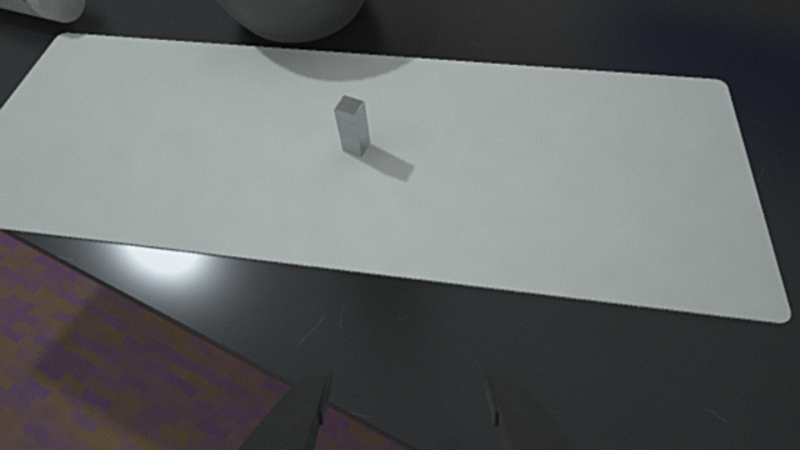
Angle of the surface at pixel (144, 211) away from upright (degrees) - 90°
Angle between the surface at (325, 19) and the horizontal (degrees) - 68°
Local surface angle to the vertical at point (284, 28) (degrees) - 23°
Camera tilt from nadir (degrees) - 30°
